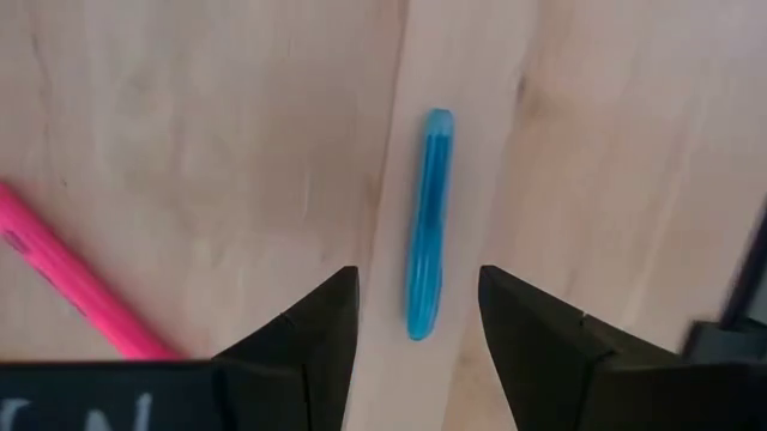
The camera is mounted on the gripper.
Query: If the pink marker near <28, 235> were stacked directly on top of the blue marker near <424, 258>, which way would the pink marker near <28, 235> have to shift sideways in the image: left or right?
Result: right
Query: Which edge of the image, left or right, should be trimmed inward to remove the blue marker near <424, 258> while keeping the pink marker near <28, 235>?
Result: right
